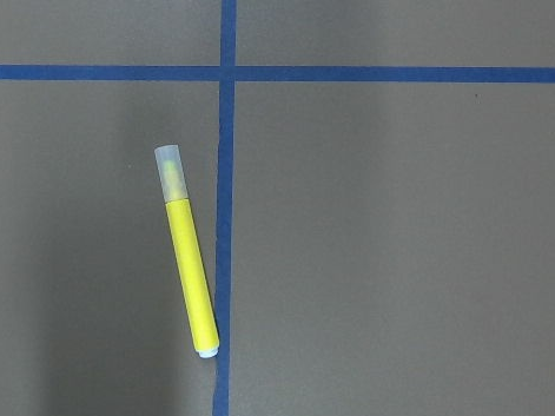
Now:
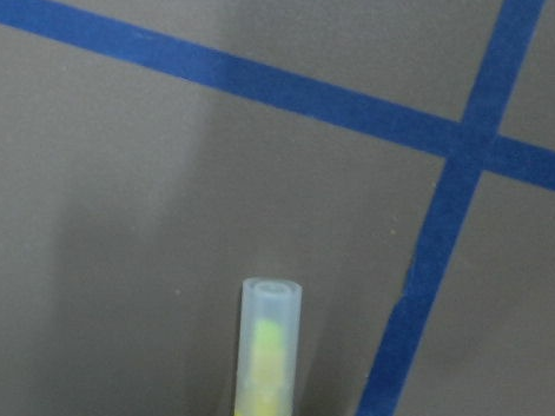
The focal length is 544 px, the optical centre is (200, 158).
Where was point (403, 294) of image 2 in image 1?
[220, 139]
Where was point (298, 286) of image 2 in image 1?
[176, 145]
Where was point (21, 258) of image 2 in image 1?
[61, 171]
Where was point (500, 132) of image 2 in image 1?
[236, 64]
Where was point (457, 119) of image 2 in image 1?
[219, 64]
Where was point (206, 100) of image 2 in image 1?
[120, 85]
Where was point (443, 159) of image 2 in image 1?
[218, 82]
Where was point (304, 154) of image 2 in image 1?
[164, 95]
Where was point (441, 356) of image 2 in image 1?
[244, 160]
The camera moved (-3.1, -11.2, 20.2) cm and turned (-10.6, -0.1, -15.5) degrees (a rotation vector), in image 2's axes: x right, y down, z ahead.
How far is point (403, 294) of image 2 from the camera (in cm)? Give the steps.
Match in image 1: (220, 139)
Lens distortion: small
With the camera's turn undone = (220, 139) rotated by (10.6, 0.1, 15.5) degrees = (240, 44)
Disparity in y = 44 - 294 = -250 px
Pixels from centre = 44 - 158 = -114 px
Depth = (focal length · move down - pixels from centre · move ahead) / disparity = (544 · (-11.2) - (-114) · 20.2) / (-250) = (-6092.8 - (-2302.8)) / (-250) = -3790 / (-250) = 15.2 cm
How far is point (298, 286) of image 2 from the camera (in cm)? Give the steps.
Match in image 1: (176, 145)
Lens distortion: small
With the camera's turn undone = (176, 145) rotated by (10.6, 0.1, 15.5) degrees = (195, 38)
Disparity in y = 38 - 286 = -248 px
Pixels from centre = 38 - 158 = -120 px
Depth = (focal length · move down - pixels from centre · move ahead) / disparity = (544 · (-11.2) - (-120) · 20.2) / (-248) = (-6092.8 - (-2424)) / (-248) = -3668.8 / (-248) = 14.8 cm
